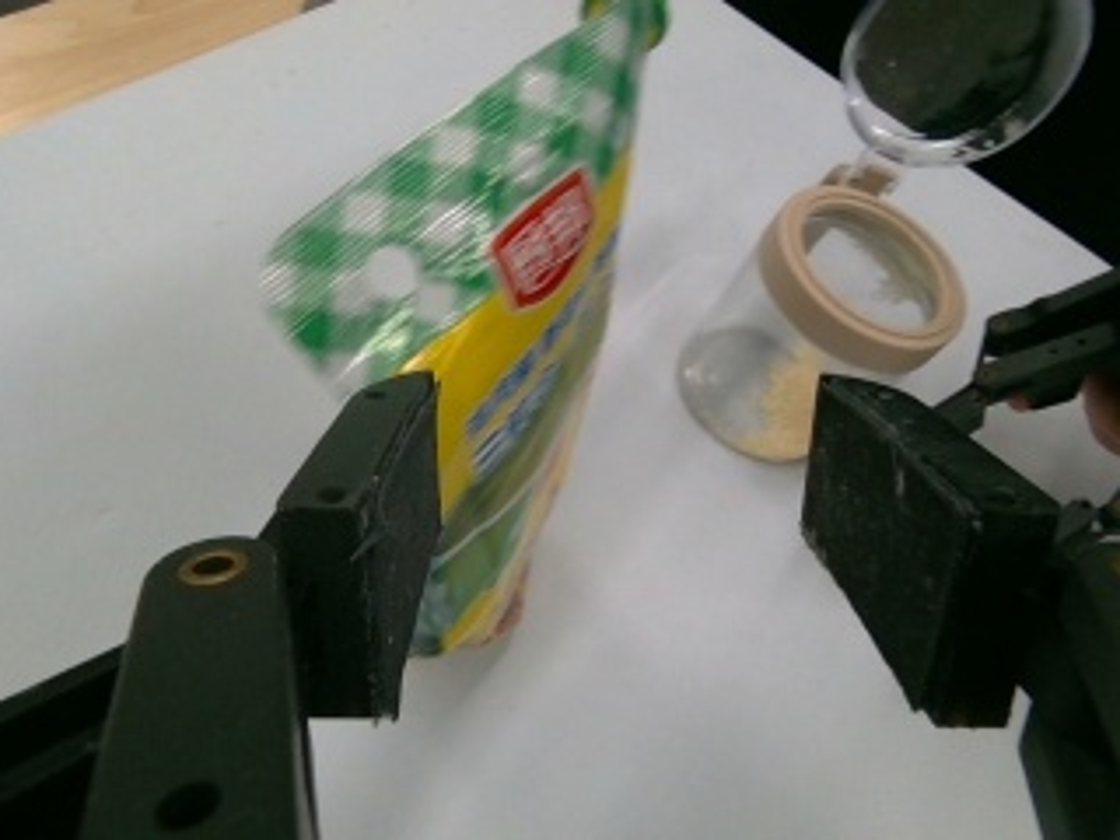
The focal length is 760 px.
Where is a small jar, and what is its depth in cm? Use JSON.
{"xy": [841, 302], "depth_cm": 26.4}
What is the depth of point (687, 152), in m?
0.438
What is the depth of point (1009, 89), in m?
0.281
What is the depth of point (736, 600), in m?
0.300
